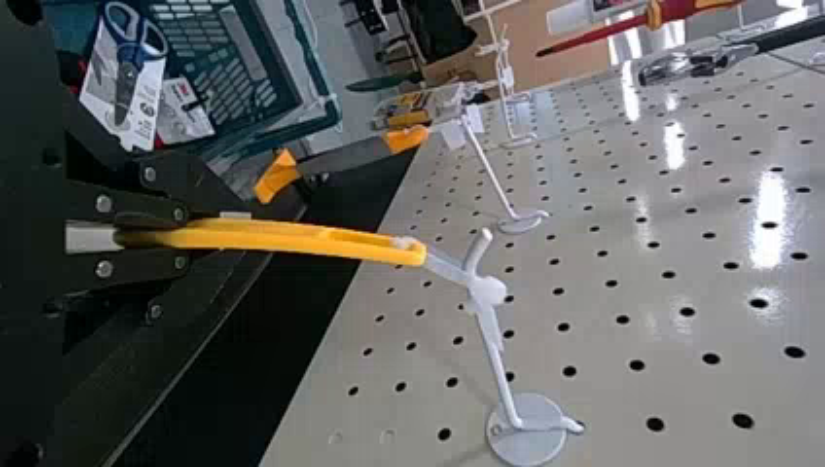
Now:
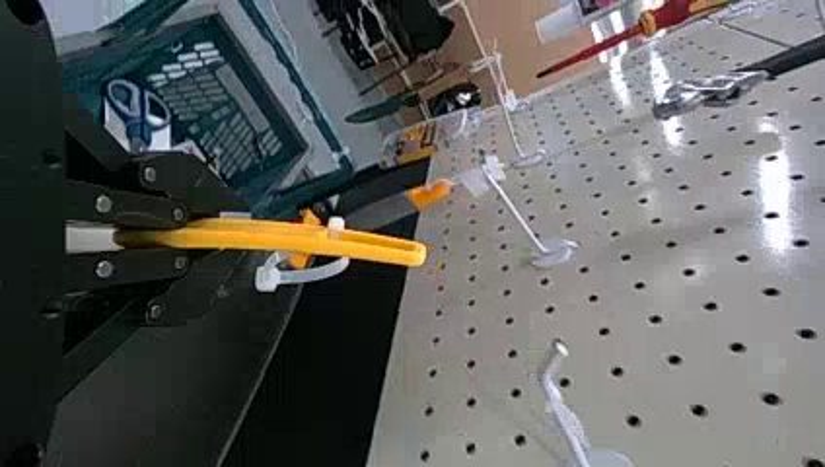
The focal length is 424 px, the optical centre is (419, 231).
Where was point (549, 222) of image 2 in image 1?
[526, 195]
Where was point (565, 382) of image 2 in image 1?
[509, 334]
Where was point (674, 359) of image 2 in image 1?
[622, 319]
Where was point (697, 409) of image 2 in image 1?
[636, 364]
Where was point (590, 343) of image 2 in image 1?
[542, 300]
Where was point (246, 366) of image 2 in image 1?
[204, 313]
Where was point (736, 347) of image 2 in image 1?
[687, 311]
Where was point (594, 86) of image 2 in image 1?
[596, 85]
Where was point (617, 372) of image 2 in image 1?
[564, 327]
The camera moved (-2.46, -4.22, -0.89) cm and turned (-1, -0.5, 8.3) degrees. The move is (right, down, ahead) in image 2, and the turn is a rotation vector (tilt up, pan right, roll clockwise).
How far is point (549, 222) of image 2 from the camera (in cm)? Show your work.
Match in image 1: (526, 195)
Lens distortion: small
Corrected for the turn = (526, 195) rotated by (1, 0.5, -8.3) degrees = (523, 172)
Shift in y = 172 - 222 = -50 px
Pixels from centre = 172 - 231 = -59 px
Depth = (focal length * move down - pixels from centre * move ahead) / shift = (424 * (-4.22) - (-59) * (-0.89)) / (-50) = (-1789.28 - 52.51) / (-50) = -1841.79 / (-50) = 36.8 cm
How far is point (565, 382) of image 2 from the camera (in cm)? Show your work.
Match in image 1: (509, 334)
Lens distortion: small
Corrected for the turn = (509, 334) rotated by (1, 0.5, -8.3) degrees = (526, 312)
Shift in y = 312 - 382 = -70 px
Pixels from centre = 312 - 231 = 81 px
Depth = (focal length * move down - pixels from centre * move ahead) / shift = (424 * (-4.22) - 81 * (-0.89)) / (-70) = (-1789.28 - (-72.09)) / (-70) = -1717.19 / (-70) = 24.5 cm
